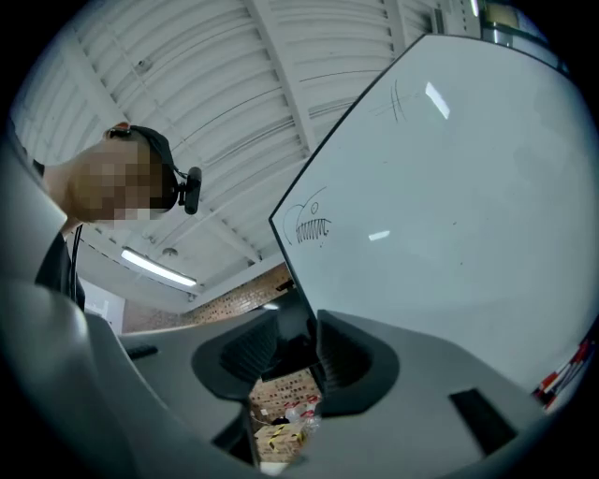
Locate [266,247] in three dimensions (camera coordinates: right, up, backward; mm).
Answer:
(-629, -209, -2736)

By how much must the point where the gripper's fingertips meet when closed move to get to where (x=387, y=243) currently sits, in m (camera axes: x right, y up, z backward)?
(0.196, 0.039, -0.161)

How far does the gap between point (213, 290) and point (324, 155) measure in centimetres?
313.0

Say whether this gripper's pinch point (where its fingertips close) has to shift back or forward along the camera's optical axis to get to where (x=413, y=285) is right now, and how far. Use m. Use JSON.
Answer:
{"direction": "forward", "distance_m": 0.109}

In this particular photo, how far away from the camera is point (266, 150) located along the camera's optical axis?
1.451 metres

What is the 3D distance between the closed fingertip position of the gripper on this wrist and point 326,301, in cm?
28.2

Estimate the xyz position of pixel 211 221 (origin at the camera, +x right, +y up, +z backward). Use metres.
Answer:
(-1.118, 0.201, -1.637)

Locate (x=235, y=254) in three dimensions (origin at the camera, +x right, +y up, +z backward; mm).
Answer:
(-1178, -322, -2508)

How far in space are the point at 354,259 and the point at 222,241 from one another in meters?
2.304

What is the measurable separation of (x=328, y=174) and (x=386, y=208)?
220mm

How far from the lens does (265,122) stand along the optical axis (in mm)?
1215

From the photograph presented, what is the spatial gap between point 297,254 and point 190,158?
1.614 metres

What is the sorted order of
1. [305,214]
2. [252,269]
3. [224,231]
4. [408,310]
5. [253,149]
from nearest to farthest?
[408,310] → [305,214] → [253,149] → [224,231] → [252,269]

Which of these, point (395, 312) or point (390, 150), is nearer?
point (395, 312)

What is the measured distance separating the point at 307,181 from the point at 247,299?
2.371 metres

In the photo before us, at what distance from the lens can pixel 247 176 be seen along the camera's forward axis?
159.2cm

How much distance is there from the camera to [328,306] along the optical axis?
34.2 centimetres

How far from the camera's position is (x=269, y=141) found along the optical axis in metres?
1.389

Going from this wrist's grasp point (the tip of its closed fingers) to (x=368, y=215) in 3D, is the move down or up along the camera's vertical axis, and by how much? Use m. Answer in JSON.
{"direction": "up", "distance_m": 0.103}

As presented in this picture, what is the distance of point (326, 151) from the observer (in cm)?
44.4

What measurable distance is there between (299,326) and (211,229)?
1585 millimetres

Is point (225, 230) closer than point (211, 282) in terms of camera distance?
Yes

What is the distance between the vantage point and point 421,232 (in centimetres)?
22.1

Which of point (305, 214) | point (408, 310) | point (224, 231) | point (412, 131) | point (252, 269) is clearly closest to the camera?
point (408, 310)

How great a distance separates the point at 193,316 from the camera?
235.7 centimetres

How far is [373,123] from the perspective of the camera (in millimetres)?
321

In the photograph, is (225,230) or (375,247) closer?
(375,247)
